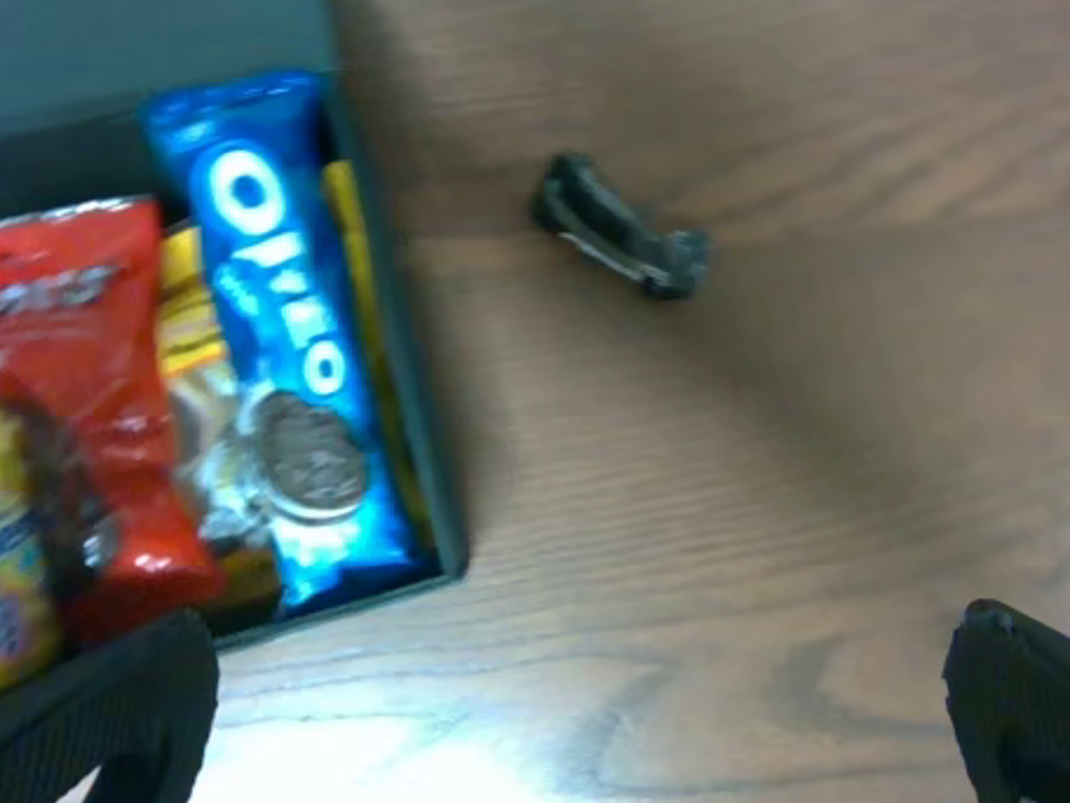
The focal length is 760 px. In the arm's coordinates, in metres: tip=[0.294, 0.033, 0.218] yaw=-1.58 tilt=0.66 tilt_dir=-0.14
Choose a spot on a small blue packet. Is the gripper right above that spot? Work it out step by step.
Small blue packet: pixel (296, 459)
Spot straight below the gripper: (523, 587)
Gap right in the image ≈ -0.073 m
Gap up in the image ≈ 0.042 m
Image right, in the arm's axes = (cos(yaw), sin(yaw)) = (cos(-1.58), sin(-1.58)) = (-0.009, -1.000)
Image up, in the arm's axes = (-sin(yaw), cos(yaw)) = (1.000, -0.009)
Move = gap right × image right + gap up × image up = -0.073 × (-0.009, -1.000) + 0.042 × (1.000, -0.009) = (0.043, 0.073) m
Goal = tip + move = (0.294, 0.033) + (0.043, 0.073) = (0.337, 0.106) m
Length of the move = √(0.043² + 0.073²) = 0.085 m
Lined up (within 0.02 m)? 0.085 ≥ 0.02, so no
